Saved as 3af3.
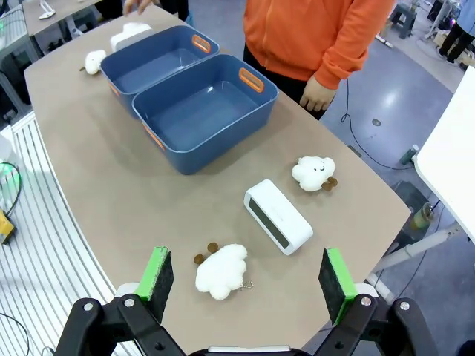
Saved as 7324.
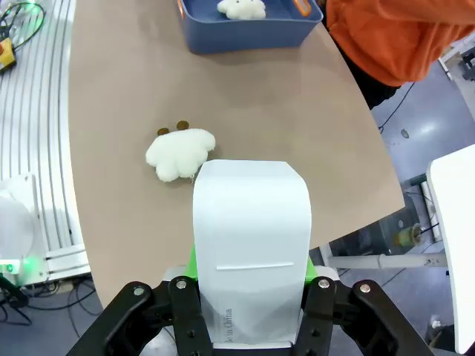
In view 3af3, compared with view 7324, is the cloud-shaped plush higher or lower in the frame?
lower

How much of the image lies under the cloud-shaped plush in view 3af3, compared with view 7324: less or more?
less

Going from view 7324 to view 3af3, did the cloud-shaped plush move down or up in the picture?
down

